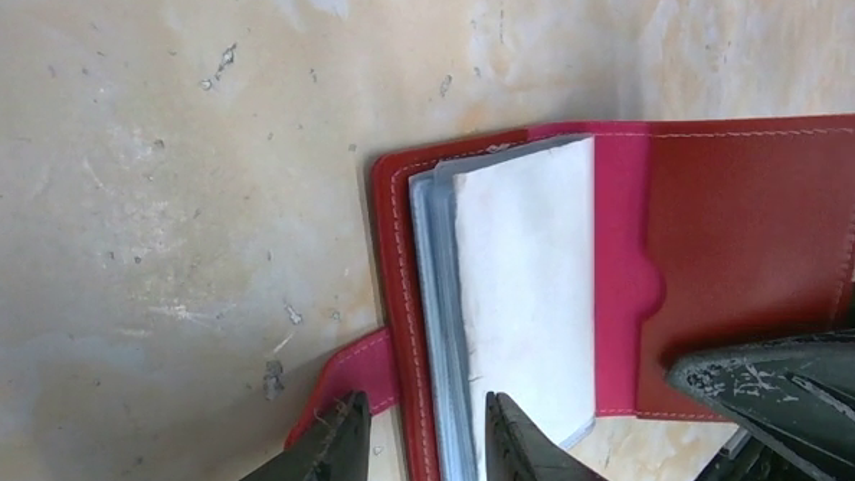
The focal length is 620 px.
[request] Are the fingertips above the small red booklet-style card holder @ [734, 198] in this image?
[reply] No.
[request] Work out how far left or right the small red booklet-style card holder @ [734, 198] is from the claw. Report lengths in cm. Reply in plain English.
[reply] Close to 8.7 cm to the right.
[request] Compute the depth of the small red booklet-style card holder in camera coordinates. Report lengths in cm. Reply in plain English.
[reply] 17.4 cm or so.
